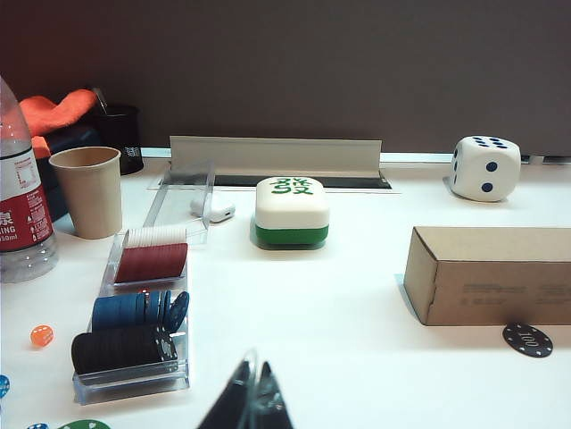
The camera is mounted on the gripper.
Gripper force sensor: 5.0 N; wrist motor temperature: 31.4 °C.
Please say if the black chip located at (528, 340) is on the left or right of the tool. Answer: Right, as far as I can tell.
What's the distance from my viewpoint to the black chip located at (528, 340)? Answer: Somewhere near 34.4 cm.
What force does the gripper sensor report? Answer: 5.0 N
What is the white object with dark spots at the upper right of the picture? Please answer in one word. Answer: Die
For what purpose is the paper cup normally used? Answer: Holding drinks
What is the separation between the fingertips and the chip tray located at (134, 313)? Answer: approx 24.3 cm
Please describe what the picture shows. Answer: The picture shows a white tabletop holding a rack of poker chips, a cardboard box, a large die, a green and white block with green markings, a paper cup and a bottle, with the tips of a gripper at the bottom edge.
